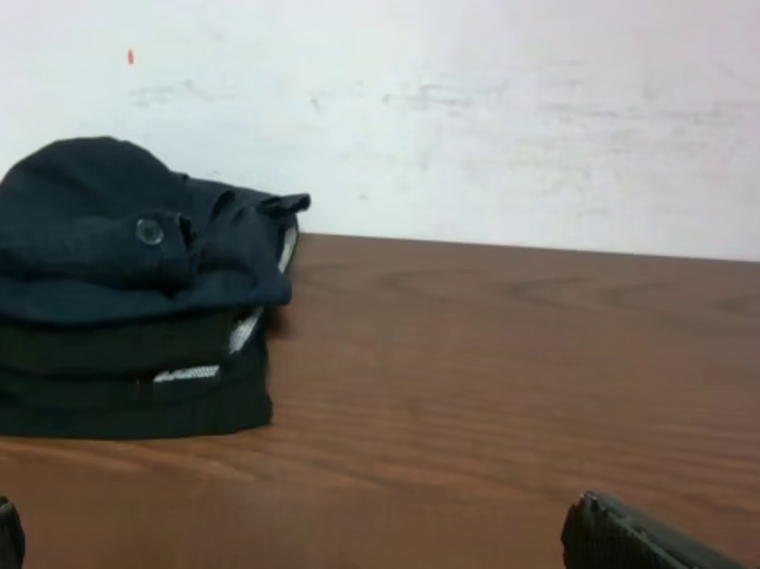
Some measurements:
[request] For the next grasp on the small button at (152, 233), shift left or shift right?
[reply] Left
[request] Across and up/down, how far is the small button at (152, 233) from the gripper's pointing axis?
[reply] 91 mm left and 40 mm down
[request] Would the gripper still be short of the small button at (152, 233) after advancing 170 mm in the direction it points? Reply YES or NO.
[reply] YES
